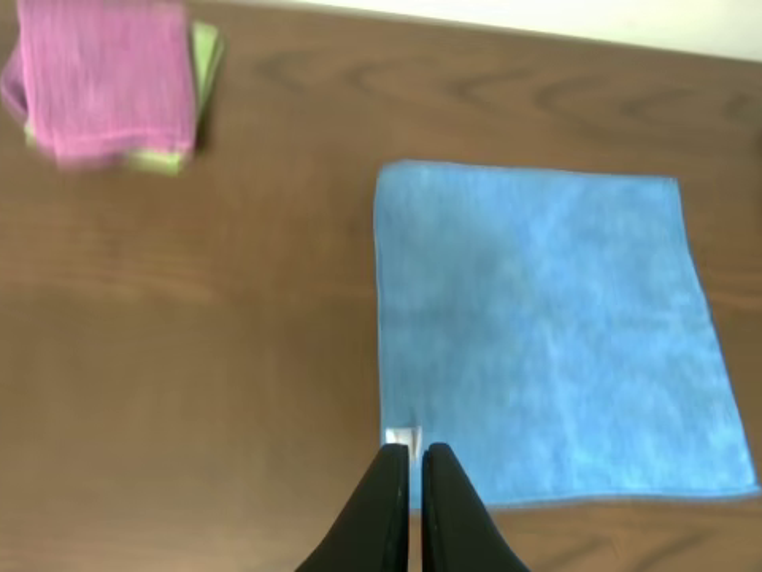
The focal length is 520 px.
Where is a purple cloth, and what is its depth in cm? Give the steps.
Pixel: (102, 72)
Opposite edges: (0, 81), (191, 81)
Apparent size = 191 − 0 = 191 px
Real size ≈ 15.5 cm
Depth = focal length × real size / apparent size = 520 × 15.5 / 191 = 42.2 cm
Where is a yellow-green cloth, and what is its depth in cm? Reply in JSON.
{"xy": [148, 159], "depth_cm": 44.5}
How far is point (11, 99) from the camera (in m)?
0.408
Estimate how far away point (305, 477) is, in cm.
36.0
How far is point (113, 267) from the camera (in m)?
0.402
